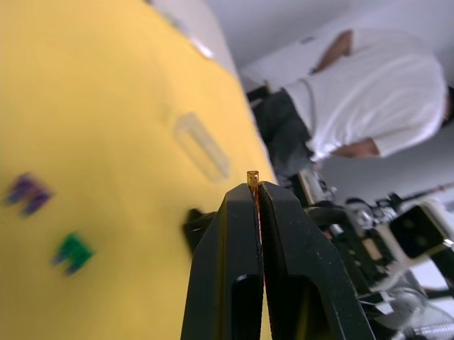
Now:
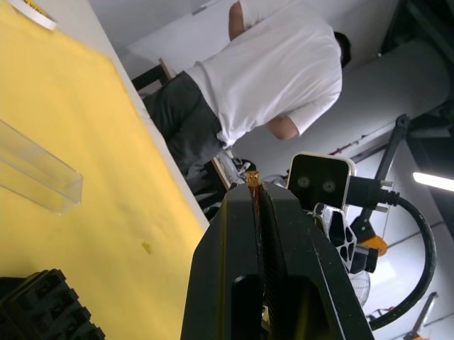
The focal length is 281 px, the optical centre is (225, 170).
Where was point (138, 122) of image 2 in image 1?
[251, 133]
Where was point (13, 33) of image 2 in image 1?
[192, 62]
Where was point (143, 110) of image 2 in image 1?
[254, 121]
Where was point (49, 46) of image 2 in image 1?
[206, 70]
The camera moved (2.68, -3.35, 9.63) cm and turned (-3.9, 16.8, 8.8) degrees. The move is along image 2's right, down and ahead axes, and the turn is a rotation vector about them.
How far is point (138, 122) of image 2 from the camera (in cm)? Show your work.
In image 1: (251, 133)
Lens distortion: small
With the camera's turn undone = (251, 133) rotated by (3.9, -16.8, -8.8) degrees = (160, 115)
Shift in x = 160 - 138 = 22 px
Pixels from centre = 160 - 225 = -65 px
Depth = (focal length * move right - pixels from centre * move ahead) / shift = (281 * 2.68 - (-65) * 9.63) / 22 = (753.08 - (-625.95)) / 22 = 1379.03 / 22 = 62.7 cm
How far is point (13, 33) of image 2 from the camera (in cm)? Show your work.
In image 1: (192, 62)
Lens distortion: small
With the camera's turn undone = (192, 62) rotated by (3.9, -16.8, -8.8) degrees = (80, 42)
Shift in x = 80 - 13 = 67 px
Pixels from centre = 80 - 225 = -145 px
Depth = (focal length * move right - pixels from centre * move ahead) / shift = (281 * 2.68 - (-145) * 9.63) / 67 = (753.08 - (-1396.35)) / 67 = 2149.43 / 67 = 32.1 cm
